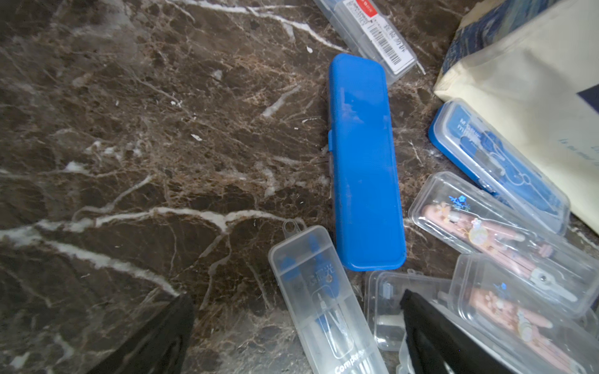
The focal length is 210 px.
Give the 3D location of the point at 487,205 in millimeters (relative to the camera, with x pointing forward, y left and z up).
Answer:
(161, -147, -13)

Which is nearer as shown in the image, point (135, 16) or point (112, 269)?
point (112, 269)

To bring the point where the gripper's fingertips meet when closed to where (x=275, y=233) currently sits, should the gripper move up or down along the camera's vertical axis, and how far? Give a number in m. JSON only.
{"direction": "up", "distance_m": 0.020}

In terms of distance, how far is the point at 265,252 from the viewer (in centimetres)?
14.2

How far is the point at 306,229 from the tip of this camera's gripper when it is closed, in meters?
0.051

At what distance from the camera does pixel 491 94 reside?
0.195 metres

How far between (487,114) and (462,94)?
0.030m

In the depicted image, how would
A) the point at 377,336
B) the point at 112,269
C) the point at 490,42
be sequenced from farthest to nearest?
the point at 490,42 → the point at 377,336 → the point at 112,269

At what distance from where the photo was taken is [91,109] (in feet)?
0.436

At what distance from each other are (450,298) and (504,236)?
6.5cm

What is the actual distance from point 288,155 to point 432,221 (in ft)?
0.388

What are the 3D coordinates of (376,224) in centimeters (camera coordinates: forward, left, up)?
(14.9, -5.7, -2.6)

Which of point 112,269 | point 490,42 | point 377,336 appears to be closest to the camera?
point 112,269

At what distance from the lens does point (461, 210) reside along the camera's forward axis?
0.518 ft

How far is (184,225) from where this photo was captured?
133mm

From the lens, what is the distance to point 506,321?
0.138m

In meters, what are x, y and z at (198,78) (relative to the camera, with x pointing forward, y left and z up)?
(0.154, 0.072, 0.075)

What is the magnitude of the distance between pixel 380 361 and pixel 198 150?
7.01 inches

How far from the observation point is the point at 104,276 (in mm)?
118

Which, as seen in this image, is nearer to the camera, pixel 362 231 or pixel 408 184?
pixel 362 231

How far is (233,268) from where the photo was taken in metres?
0.135

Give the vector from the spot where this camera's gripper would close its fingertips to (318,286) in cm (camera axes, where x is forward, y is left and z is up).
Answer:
(3.7, -1.4, -0.9)

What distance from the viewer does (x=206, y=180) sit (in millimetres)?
142

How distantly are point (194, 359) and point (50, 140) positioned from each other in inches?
5.80

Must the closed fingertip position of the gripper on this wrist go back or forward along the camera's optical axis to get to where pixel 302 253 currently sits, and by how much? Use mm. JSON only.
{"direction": "forward", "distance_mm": 38}

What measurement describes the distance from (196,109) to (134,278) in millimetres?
108

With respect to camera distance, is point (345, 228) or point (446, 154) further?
point (446, 154)
